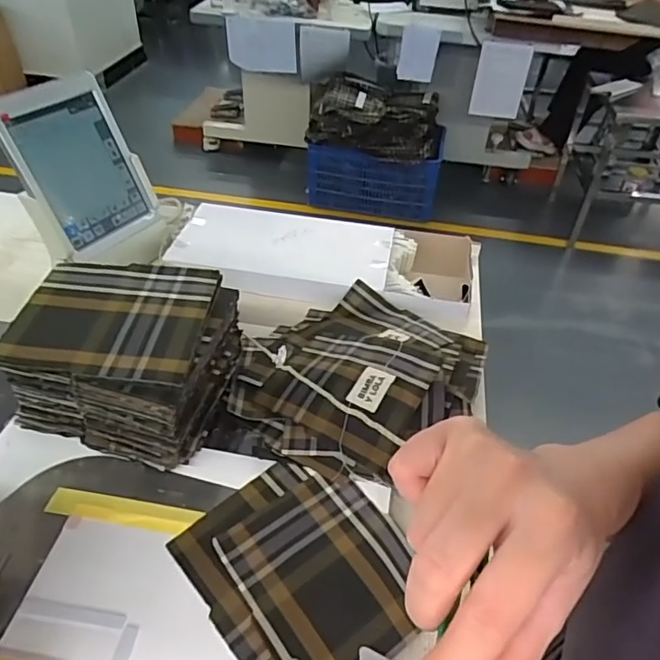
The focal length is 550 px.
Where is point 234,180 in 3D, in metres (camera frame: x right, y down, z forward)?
(-0.454, -0.712, 2.621)

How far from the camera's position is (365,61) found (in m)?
2.439

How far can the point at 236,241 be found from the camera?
0.780 meters

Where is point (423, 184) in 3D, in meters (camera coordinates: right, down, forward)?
(0.403, -0.621, 2.326)

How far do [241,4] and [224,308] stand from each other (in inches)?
85.23

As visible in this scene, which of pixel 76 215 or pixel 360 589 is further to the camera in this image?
pixel 76 215

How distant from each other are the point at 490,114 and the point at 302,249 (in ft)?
7.018

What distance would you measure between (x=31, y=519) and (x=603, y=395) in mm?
1748

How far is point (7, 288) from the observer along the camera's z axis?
0.758m

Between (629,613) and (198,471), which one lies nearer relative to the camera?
(629,613)

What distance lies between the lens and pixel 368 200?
236.0 cm

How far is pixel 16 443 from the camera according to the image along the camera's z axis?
55.1cm

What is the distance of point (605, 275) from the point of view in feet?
7.523

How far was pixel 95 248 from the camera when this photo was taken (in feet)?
2.390

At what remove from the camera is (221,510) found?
0.504m

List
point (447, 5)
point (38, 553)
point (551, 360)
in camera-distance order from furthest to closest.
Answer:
point (447, 5) > point (551, 360) > point (38, 553)

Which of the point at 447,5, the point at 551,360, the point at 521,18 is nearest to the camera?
the point at 551,360

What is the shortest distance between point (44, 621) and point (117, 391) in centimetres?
18.2

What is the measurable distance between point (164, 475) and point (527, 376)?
5.004 ft

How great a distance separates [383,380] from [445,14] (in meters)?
2.366

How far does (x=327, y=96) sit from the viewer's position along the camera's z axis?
7.428 feet

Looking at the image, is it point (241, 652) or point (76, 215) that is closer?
point (241, 652)

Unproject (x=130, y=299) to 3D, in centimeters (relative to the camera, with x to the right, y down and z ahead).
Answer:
(-19.0, -2.9, 52.8)
